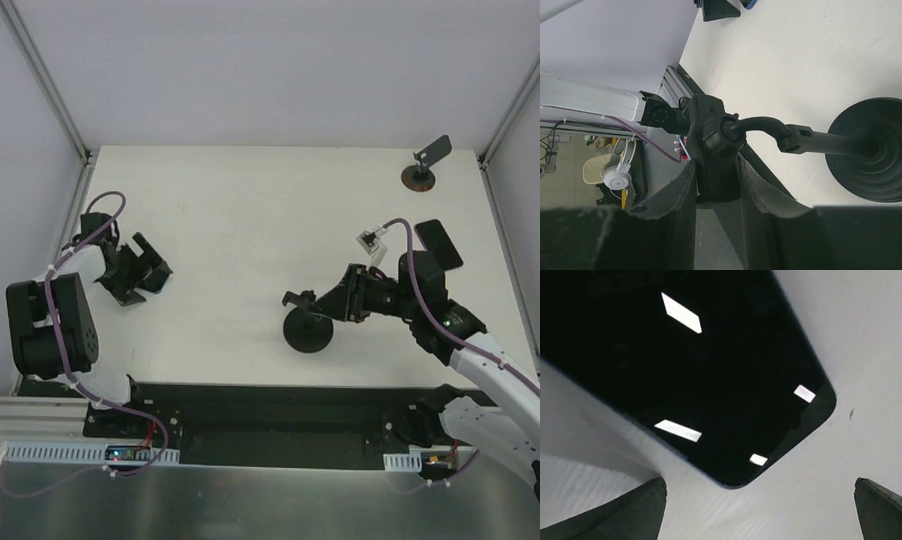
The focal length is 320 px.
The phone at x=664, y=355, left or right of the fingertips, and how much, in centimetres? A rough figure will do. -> left 3 centimetres
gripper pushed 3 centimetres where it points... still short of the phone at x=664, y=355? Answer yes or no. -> no
